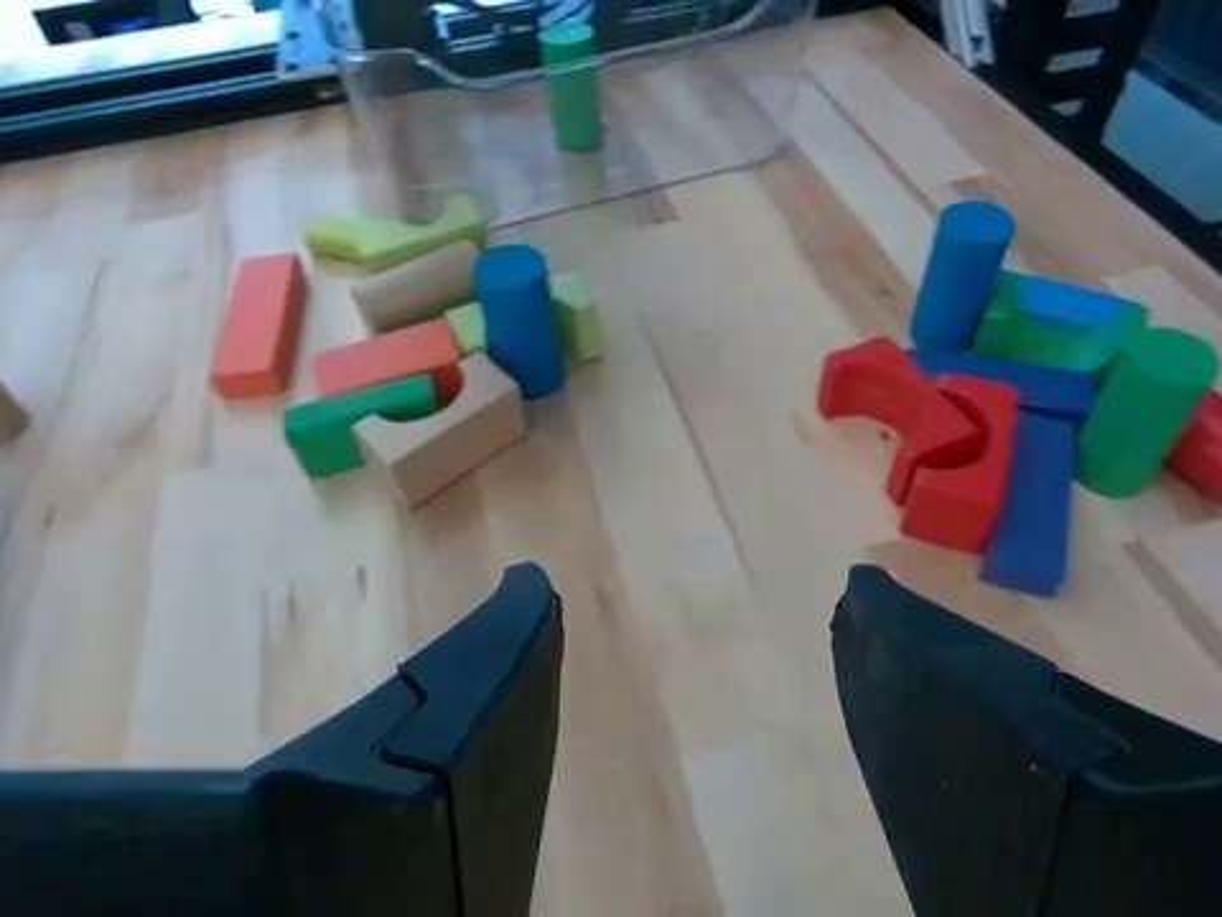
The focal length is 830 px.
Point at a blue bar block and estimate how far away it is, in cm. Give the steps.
Position in the image: (976, 230)
Edges: (926, 265), (994, 289)
Size in pixels = √((994 − 926)² + (289 − 265)²) = 72 px
Physical size ≈ 2.9 cm
Depth = focal length × physical size / size in pixels = 830 × 2.9 / 72 = 33.4 cm
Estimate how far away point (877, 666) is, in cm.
9.0
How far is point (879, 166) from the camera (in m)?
0.470
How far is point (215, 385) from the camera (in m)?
0.370
